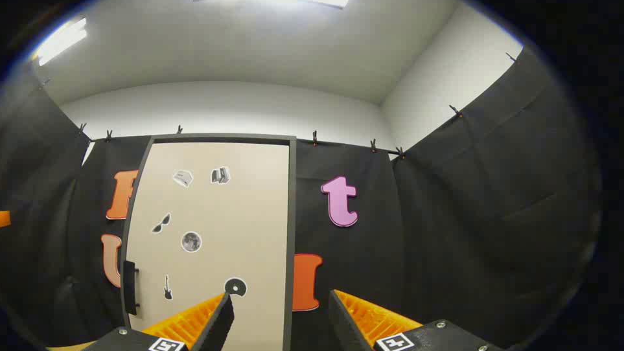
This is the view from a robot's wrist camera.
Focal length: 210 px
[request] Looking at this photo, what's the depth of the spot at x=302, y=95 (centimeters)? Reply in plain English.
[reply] Looking through the camera, the spot at x=302, y=95 is about 226.9 cm away.
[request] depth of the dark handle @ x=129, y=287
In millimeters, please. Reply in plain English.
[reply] The dark handle @ x=129, y=287 sits 248 mm from the camera.
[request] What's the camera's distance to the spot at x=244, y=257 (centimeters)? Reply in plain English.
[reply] The range from the camera to the spot at x=244, y=257 is 36.4 cm.
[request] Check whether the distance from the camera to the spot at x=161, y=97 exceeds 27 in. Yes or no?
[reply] Yes
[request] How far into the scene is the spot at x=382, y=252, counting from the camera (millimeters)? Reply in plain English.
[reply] The z-distance from the camera to the spot at x=382, y=252 is 1016 mm.
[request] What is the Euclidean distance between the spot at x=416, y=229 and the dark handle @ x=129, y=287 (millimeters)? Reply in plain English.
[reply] A straight line from the spot at x=416, y=229 to the dark handle @ x=129, y=287 would be 1286 mm long.
